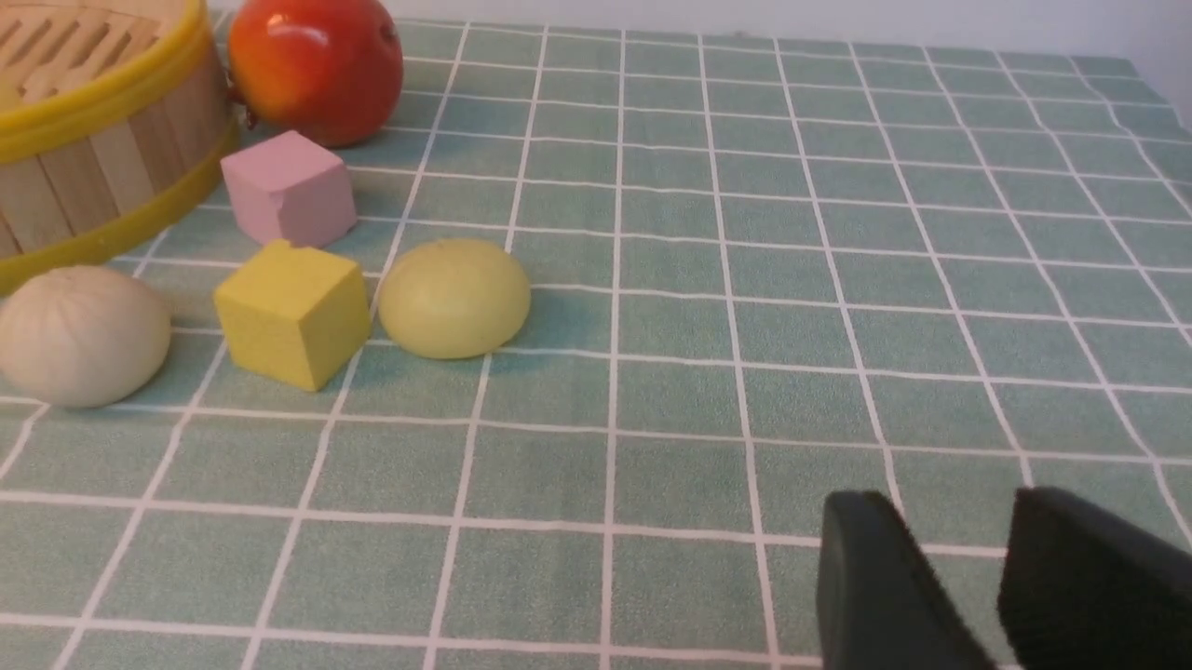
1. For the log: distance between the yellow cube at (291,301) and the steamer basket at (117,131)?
120 millimetres
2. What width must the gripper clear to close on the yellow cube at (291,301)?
54 millimetres
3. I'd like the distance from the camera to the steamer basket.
333 millimetres
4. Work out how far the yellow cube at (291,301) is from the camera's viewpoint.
287 millimetres
